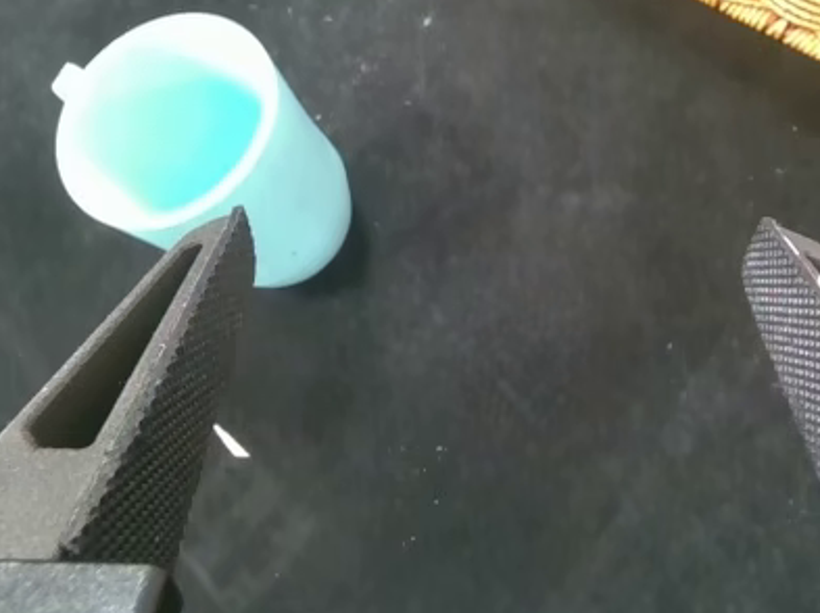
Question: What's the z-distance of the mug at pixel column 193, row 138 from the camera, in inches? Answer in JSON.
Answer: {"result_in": 10.3}

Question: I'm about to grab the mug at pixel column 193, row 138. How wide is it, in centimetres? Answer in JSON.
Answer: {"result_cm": 7.2}

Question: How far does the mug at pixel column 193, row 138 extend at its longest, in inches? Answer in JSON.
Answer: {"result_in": 4.3}

